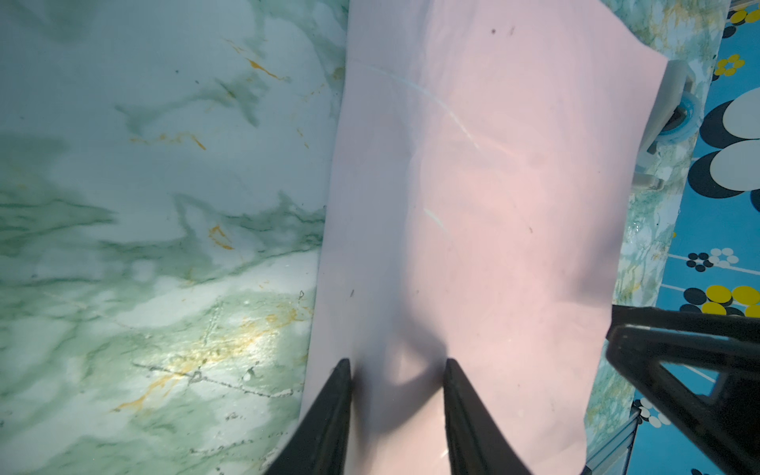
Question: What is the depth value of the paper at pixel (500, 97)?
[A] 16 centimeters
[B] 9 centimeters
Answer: B

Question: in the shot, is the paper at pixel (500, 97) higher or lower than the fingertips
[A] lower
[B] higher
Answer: B

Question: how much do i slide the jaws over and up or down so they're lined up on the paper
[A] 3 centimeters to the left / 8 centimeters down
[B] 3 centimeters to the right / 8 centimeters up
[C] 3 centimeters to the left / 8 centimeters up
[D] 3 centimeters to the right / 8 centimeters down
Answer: B

